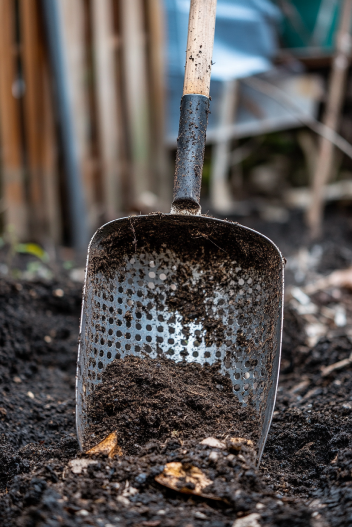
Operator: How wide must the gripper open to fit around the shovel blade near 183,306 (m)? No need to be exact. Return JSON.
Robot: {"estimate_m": 0.24}
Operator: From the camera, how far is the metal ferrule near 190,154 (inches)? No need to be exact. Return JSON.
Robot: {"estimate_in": 32}
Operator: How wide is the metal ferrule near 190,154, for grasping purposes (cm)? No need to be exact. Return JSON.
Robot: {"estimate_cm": 3}
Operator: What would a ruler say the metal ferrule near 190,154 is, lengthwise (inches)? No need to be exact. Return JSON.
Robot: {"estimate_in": 6}
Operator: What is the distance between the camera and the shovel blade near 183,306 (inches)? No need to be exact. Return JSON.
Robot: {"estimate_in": 33}
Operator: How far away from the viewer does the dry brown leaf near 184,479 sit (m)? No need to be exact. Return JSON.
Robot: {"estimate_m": 0.65}
